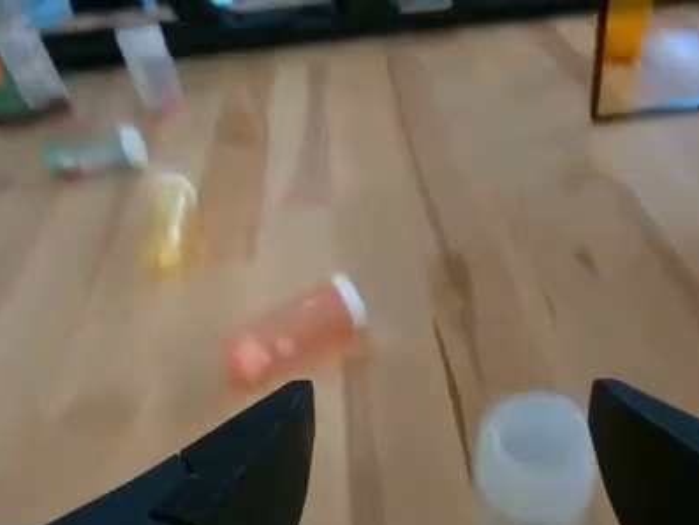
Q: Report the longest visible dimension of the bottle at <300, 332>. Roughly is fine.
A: Approximately 65 mm
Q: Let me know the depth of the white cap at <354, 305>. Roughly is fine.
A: Approximately 255 mm
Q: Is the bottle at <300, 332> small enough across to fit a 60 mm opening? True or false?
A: True
